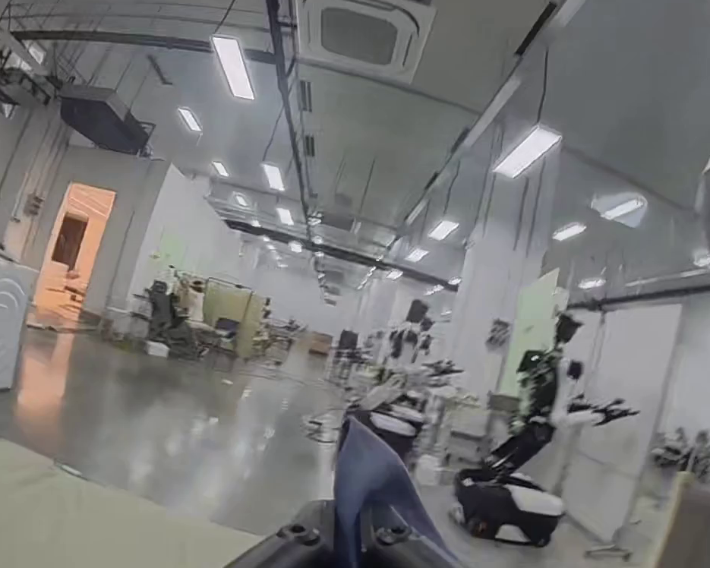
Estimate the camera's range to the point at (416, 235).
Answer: 8.68 m
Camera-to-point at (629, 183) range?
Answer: 6.85 m
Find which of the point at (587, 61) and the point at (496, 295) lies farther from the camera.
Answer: the point at (496, 295)
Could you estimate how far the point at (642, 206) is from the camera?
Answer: 7.17 m
